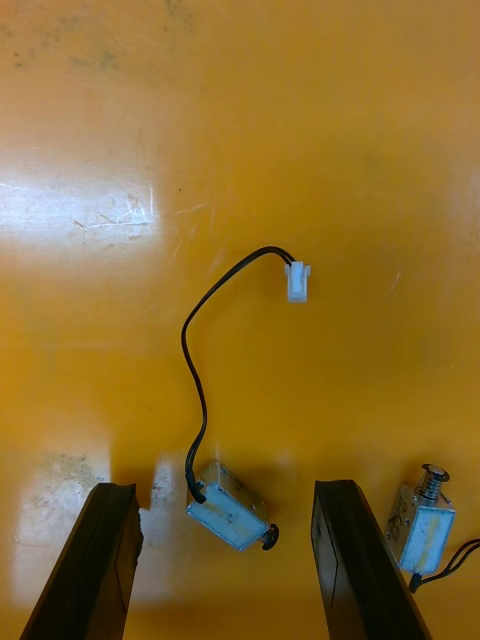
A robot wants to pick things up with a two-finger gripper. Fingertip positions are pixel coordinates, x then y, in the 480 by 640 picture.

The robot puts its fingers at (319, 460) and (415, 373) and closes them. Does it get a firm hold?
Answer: No

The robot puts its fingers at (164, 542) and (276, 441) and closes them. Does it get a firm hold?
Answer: Yes

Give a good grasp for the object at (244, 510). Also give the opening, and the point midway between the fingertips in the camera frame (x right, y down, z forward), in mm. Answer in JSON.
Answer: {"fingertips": [[179, 535], [268, 456]], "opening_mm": 34, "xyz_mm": [-2, 51, 106]}

